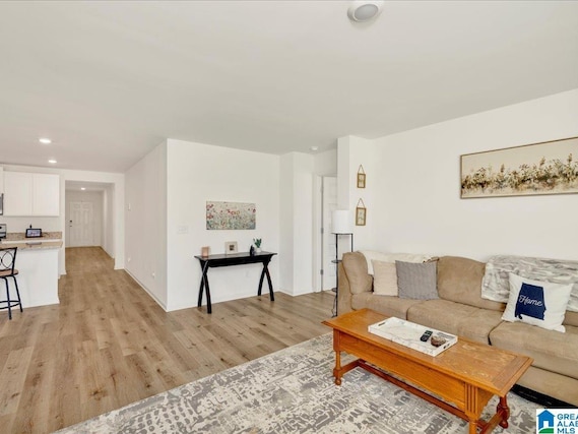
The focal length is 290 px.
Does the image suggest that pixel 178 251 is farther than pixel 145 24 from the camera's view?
Yes

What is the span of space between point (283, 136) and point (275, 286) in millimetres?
2735

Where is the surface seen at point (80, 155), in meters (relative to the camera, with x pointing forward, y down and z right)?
(5.00, -1.11, -3.73)

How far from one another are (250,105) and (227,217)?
7.31ft

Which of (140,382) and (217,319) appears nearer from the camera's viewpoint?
(140,382)

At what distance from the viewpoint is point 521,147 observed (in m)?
3.09

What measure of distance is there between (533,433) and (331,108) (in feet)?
9.83

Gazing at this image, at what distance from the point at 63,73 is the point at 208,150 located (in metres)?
2.38

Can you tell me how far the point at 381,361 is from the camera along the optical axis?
7.14 feet

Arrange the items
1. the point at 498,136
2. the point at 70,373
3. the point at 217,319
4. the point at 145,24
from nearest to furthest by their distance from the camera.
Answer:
the point at 145,24
the point at 70,373
the point at 498,136
the point at 217,319

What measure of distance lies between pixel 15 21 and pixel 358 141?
371 centimetres

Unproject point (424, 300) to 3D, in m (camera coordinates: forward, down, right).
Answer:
(3.19, 0.90, 1.45)

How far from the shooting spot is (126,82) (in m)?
2.39

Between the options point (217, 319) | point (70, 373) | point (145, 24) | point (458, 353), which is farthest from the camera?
point (217, 319)

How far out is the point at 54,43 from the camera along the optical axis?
71.9 inches

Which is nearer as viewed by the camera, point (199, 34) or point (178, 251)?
point (199, 34)

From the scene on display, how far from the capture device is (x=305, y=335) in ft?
11.0

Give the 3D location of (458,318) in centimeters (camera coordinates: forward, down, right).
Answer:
(268, 92, 153)

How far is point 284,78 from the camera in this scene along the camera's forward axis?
240cm

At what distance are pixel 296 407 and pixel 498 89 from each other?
3.23 meters

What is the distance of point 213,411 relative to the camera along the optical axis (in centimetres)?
203

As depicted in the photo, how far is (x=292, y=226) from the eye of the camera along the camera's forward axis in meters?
5.08

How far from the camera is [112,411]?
1.99 metres
